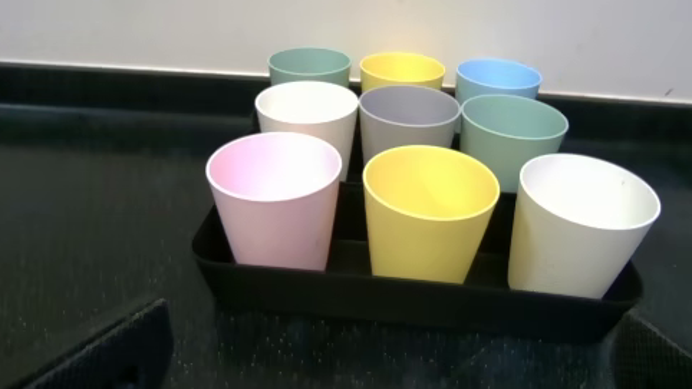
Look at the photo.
[request] How far does the spot at pixel 73,205 lie from the point of view of this shot? Measure in cm. Return JSON.
[reply] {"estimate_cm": 39}
[request] If I drew a straight line from the spot at pixel 382,194 to the spot at pixel 73,205, how long would it be? Measure in cm. Return JSON.
[reply] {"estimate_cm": 26}
[request] Can you see whether the spot at pixel 244,10 or the spot at pixel 382,194 is farther from the camera? Return JSON.
[reply] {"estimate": "spot at pixel 244,10"}
[request] How far is the spot at pixel 290,315 from where the picture was taken? Measure in cm. Return JSON.
[reply] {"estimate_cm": 29}
